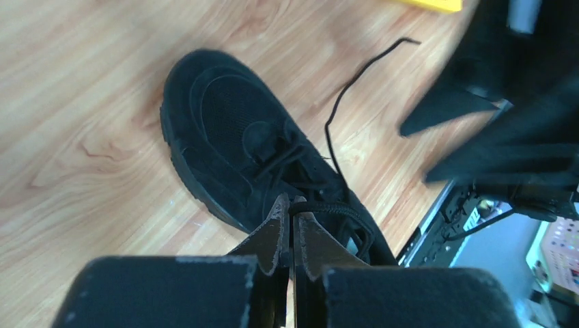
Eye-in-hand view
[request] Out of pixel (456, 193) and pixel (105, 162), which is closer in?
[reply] pixel (105, 162)
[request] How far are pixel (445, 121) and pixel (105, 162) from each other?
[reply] 25.9 cm
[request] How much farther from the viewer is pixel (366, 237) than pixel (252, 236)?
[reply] 14.5 cm
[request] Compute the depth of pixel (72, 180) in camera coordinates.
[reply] 21.8 cm
